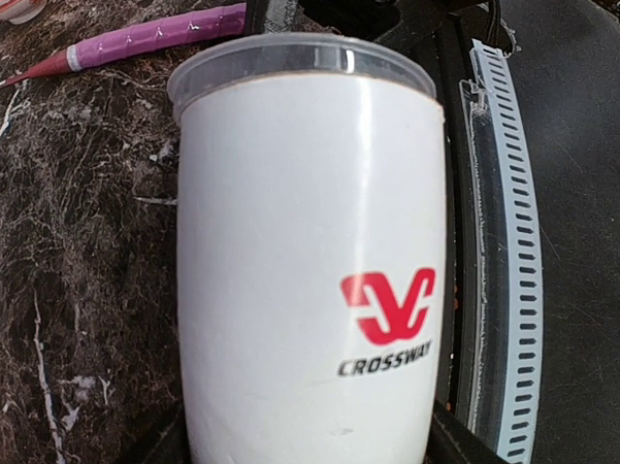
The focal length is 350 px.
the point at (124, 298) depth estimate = 195 millimetres.
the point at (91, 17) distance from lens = 250 millimetres.
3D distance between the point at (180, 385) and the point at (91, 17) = 331 millimetres.
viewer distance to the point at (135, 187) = 214 millimetres.
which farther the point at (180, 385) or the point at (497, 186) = The point at (497, 186).
